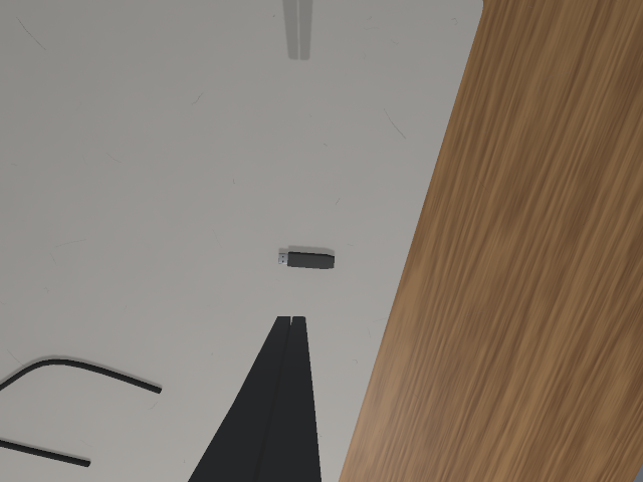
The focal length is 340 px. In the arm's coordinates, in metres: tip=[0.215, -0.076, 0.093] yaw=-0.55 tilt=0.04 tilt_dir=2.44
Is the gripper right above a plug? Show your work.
Plug: at (306, 260)
Where the gripper would land: (309, 252)
Offset right in the picture ~ -0.002 m
Offset up in the picture ~ -0.005 m
Picture right, in the arm's axes = (cos(yaw), sin(yaw)) = (cos(-0.55), sin(-0.55)) = (0.853, -0.523)
Picture up, in the arm's axes = (-sin(yaw), cos(yaw)) = (0.523, 0.853)
Move = offset right * picture right + offset up * picture up = -0.002 * (0.853, -0.523) + (-0.005) * (0.523, 0.853) = (-0.004, -0.003) m
Goal = tip + move = (0.215, -0.076) + (-0.004, -0.003) = (0.211, -0.079) m
Length of the move = sqrt((-0.004)**2 + (-0.003)**2) = 0.005 m
Lined up (within 0.02 m)? 0.005 < 0.02, so yes
